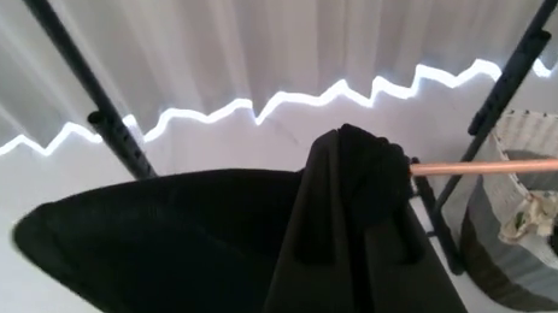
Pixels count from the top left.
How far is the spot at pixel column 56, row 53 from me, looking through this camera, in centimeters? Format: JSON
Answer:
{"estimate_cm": 122.6}
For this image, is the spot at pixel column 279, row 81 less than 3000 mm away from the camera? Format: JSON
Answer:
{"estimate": true}
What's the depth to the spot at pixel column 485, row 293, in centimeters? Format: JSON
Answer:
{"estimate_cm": 109.8}
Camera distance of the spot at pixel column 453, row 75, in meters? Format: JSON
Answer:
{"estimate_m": 1.539}
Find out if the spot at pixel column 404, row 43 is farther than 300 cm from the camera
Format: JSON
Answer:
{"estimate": false}
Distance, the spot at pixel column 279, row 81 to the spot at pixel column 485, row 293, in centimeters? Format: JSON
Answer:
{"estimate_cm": 98.4}
